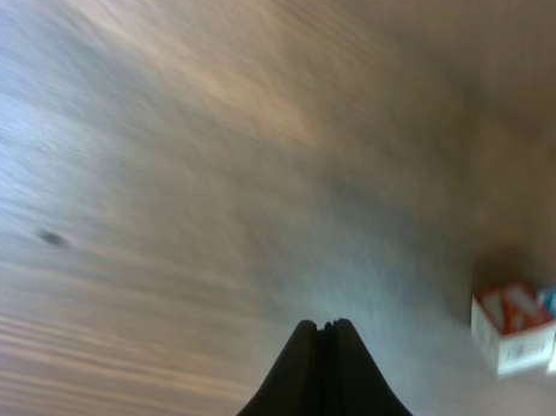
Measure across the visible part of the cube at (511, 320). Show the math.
Actual size ≈ 4.2 cm
Edge pixels: (503, 287), (524, 368)
Size in pixels = √((524 - 503)² + (368 - 287)²) = 84 px
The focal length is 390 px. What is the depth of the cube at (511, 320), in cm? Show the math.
Distance = focal length · actual size / size in pixels = 390 · 4.2 / 84 = 19.5 cm
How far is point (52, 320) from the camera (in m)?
0.164
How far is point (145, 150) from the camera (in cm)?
13.2
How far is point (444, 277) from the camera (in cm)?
19.4
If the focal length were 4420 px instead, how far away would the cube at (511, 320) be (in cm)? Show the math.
Distance = focal length · actual size / size in pixels = 4420 · 4.2 / 84 = 221.0 cm
